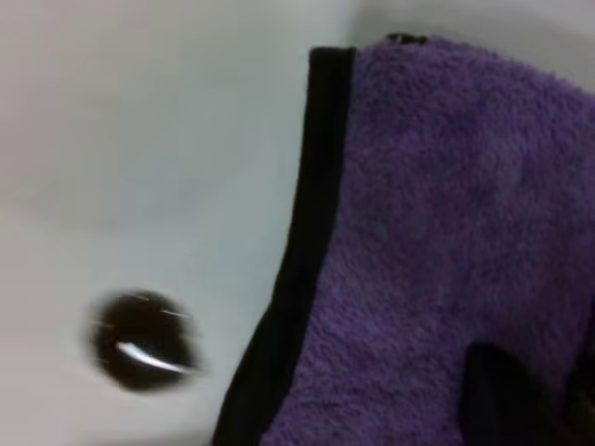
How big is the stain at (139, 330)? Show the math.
True size ≈ 2.7 cm
Endpoints: (129, 291), (154, 390)
Size in the image = sqrt((154 - 129)^2 + (390 - 291)^2) = 102 px
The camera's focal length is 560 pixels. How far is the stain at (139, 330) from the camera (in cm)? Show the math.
Depth = focal length * true size / size in the image = 560 * 2.7 / 102 = 14.8 cm
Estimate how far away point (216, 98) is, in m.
0.13
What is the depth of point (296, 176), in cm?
13.5
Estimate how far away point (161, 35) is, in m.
0.13
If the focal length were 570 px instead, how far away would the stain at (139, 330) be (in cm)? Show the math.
Depth = focal length * true size / size in the image = 570 * 2.7 / 102 = 15.1 cm
